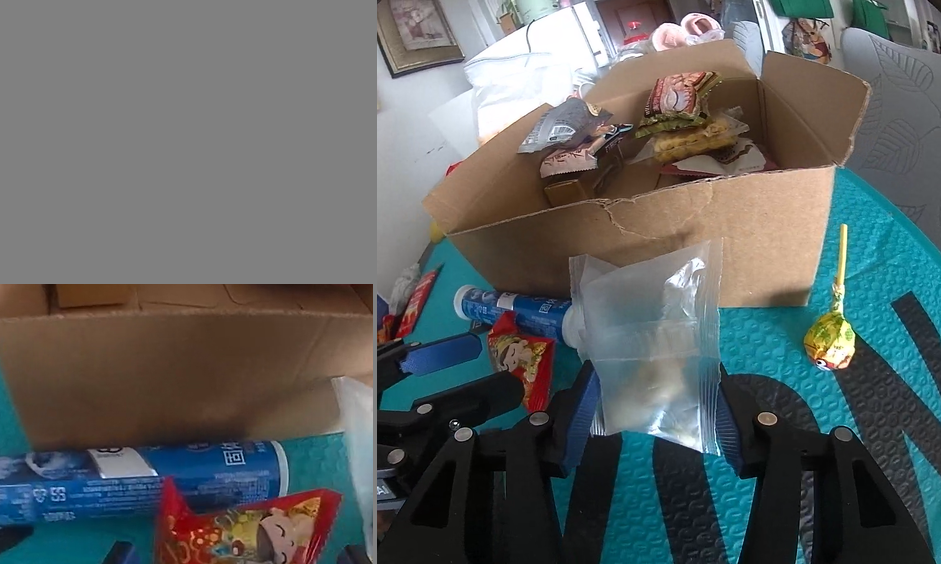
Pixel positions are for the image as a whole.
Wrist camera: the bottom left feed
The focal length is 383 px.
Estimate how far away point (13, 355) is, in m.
0.096
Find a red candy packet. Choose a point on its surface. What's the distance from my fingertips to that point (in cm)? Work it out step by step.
Where the fingertips would meet: pixel (233, 548), depth ≈ 13.1 cm
Red candy packet: pixel (242, 556), depth ≈ 11.9 cm
Ahead = object depth - fingertip depth = 11.9 - 13.1 = -1.2 cm
Right of the fingertips ≈ 0.3 cm
Down from the fingertips ≈ 0.0 cm
Total distance = sqrt(ahead^2 + right^2 + down^2) = sqrt((-1.2)^2 + 0.3^2 + 0.0^2) = 1.2 cm
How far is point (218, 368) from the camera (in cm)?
12.3
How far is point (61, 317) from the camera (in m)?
0.089
